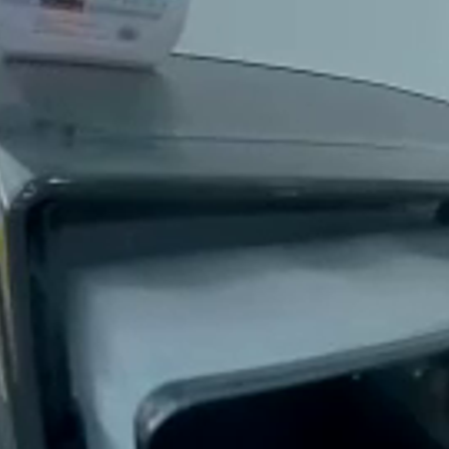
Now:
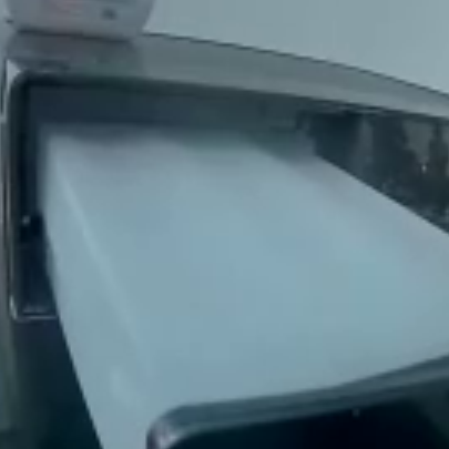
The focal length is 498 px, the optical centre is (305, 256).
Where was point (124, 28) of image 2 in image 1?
[148, 51]
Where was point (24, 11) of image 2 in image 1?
[11, 30]
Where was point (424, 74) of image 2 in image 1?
[438, 84]
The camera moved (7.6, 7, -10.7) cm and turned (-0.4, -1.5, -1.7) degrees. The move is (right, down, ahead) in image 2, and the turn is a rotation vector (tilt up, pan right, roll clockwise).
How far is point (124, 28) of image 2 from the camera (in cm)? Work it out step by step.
Match in image 1: (148, 51)
Lens distortion: too large to triangulate
Depth ≈ 44.4 cm
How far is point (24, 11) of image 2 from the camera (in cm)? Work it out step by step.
Match in image 1: (11, 30)
Lens distortion: too large to triangulate
Depth ≈ 39.3 cm
